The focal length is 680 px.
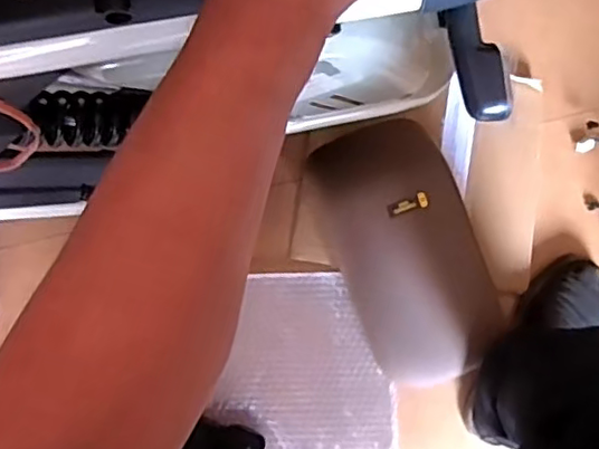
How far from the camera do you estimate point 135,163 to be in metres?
0.290

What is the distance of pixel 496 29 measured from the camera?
3.390 feet

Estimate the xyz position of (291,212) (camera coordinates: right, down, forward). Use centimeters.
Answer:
(-1.2, -1.6, 93.0)

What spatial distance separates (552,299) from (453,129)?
0.265 meters

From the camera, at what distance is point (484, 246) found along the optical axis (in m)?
0.938

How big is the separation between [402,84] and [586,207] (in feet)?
1.387

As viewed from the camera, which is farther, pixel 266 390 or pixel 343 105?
pixel 266 390

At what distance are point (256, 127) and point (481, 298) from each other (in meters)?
0.625

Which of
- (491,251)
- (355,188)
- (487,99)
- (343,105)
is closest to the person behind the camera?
(487,99)

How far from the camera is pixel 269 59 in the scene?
0.287 metres

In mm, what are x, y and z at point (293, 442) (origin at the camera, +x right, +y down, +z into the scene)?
(-8, 282, 877)

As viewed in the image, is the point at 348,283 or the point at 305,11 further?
the point at 348,283

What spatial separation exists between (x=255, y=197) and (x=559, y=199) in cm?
75.3

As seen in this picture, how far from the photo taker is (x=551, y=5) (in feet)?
3.483

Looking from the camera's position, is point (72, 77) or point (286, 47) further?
point (72, 77)

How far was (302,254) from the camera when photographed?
932 mm

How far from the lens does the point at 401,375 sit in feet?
2.872

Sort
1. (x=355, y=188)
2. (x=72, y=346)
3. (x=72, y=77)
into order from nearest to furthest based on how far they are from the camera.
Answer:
1. (x=72, y=346)
2. (x=72, y=77)
3. (x=355, y=188)

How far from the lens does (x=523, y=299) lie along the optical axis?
91.6 centimetres

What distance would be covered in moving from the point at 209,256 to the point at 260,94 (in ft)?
0.241

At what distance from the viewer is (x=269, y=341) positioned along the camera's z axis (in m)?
0.896

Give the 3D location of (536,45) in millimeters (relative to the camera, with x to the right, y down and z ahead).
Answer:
(352, -266, 1018)

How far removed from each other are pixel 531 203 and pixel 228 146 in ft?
2.434
